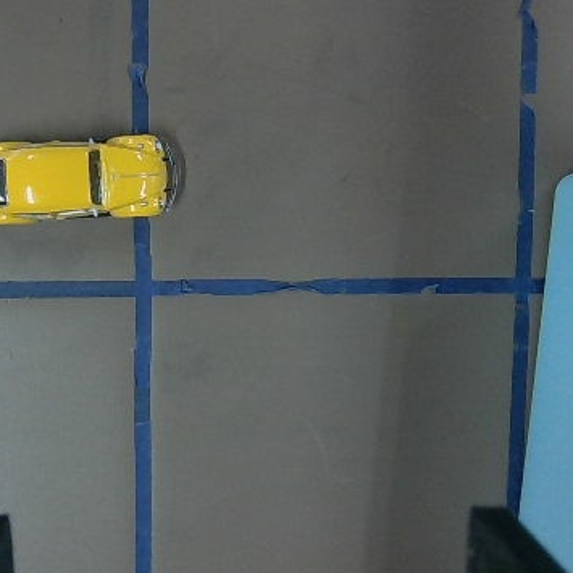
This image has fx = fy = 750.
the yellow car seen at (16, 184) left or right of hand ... Left.
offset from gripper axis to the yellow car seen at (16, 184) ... 10.3 cm to the left / 7.5 cm up.
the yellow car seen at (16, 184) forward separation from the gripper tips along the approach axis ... 26.4 cm.
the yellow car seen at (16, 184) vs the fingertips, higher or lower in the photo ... Higher.
